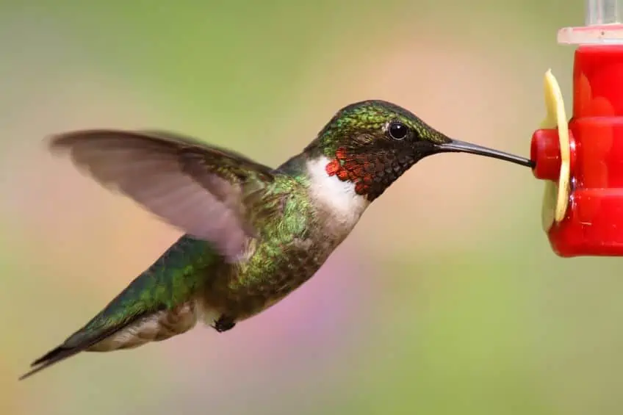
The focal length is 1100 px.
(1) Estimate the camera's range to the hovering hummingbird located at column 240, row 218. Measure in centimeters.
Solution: 17.4 cm or so.
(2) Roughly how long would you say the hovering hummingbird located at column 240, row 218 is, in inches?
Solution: It's about 3.5 in long.
